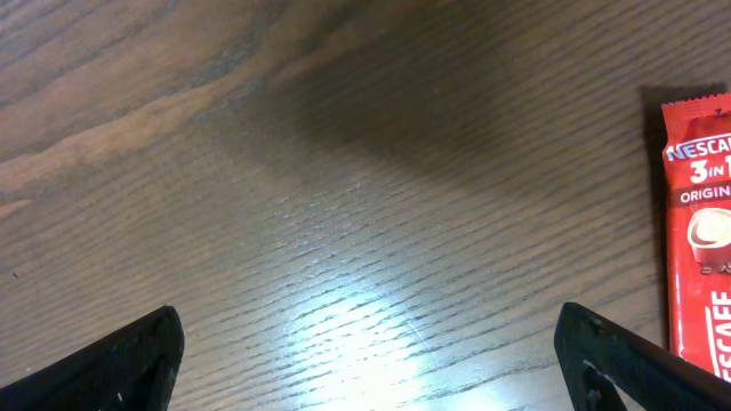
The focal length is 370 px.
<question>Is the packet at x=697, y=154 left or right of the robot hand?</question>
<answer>right</answer>
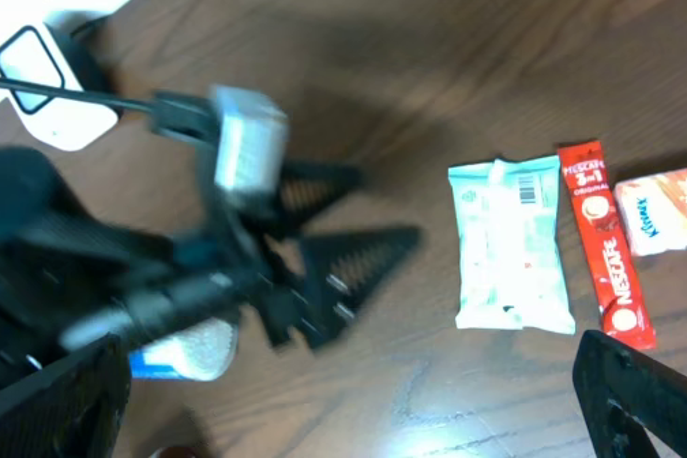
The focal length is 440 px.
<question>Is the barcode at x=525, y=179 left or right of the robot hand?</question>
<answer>right</answer>
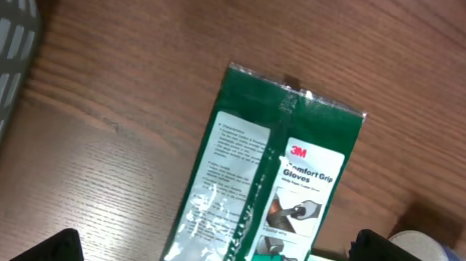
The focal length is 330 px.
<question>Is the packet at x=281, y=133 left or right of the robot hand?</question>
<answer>right</answer>
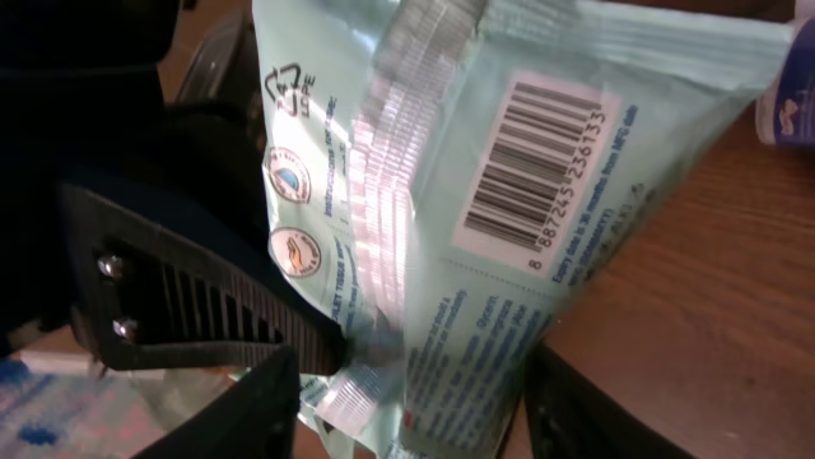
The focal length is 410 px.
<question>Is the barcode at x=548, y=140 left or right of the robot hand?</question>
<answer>right</answer>
